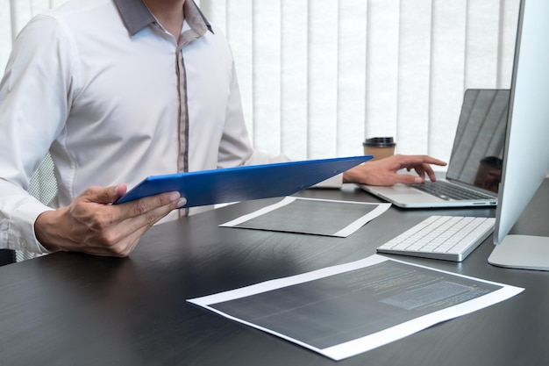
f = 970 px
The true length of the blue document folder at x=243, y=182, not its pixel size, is 0.33 meters.
